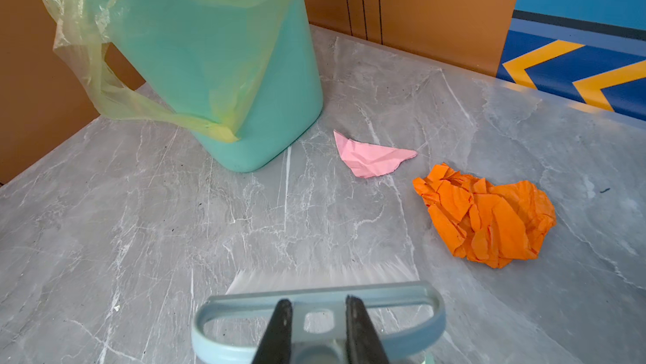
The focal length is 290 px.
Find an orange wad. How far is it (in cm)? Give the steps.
Location: (488, 224)
Edge pixels: (471, 260), (488, 182)
Apparent size = sqrt((488 - 471)**2 + (260 - 182)**2) = 80 px
True size ~ 8.0 cm
Depth = focal length * true size / apparent size = 290 * 8.0 / 80 = 29.0 cm
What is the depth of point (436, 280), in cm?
27.4
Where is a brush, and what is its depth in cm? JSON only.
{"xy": [319, 300], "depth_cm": 9.0}
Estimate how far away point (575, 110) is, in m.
0.349
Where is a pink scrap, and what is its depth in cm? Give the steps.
Location: (371, 159)
Edge pixels: (366, 178), (375, 144)
Apparent size = sqrt((375 - 366)**2 + (178 - 144)**2) = 35 px
True size ~ 4.5 cm
Depth = focal length * true size / apparent size = 290 * 4.5 / 35 = 37.3 cm
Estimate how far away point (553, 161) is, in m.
0.317
